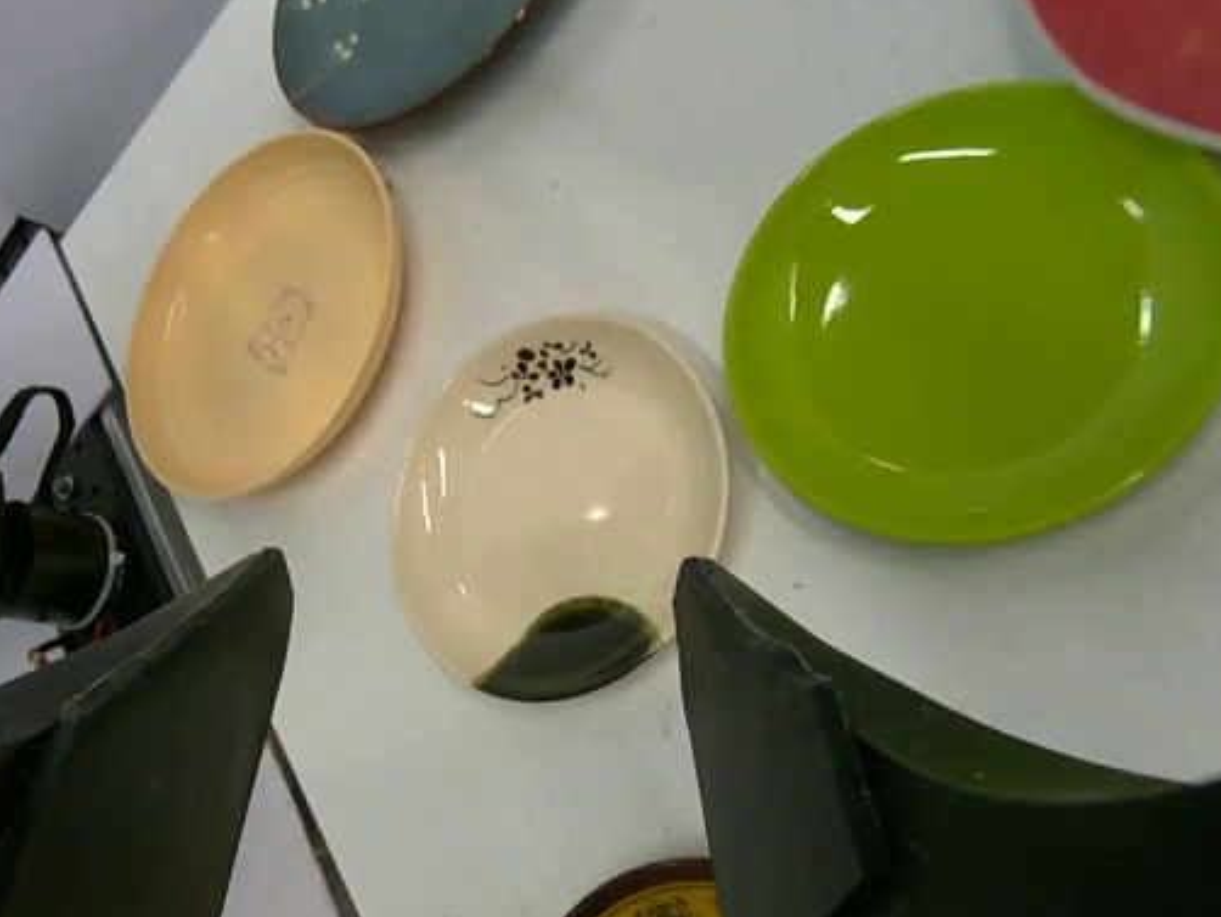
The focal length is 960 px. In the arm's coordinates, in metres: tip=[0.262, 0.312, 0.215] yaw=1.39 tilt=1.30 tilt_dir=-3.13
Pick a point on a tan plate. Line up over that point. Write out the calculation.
Tan plate: at (273, 288)
Where the gripper would land: (841, 702)
Error right in the image: about -0.276 m
Error up in the image: about 0.232 m
Image right, in the arm's axes = (cos(yaw), sin(yaw)) = (cos(1.39), sin(1.39)) = (0.180, 0.984)
Image up, in the arm's axes = (-sin(yaw), cos(yaw)) = (-0.984, 0.180)
Move = error right * image right + error up * image up = -0.276 * (0.180, 0.984) + 0.232 * (-0.984, 0.180) = (-0.278, -0.230) m
New position = tip + move = (0.262, 0.312) + (-0.278, -0.230) = (-0.016, 0.082) m
Length of the move = sqrt((-0.278)^2 + (-0.230)^2) = 0.361 m
Lined up already (within 0.02 m)? 0.361 >= 0.02, so no
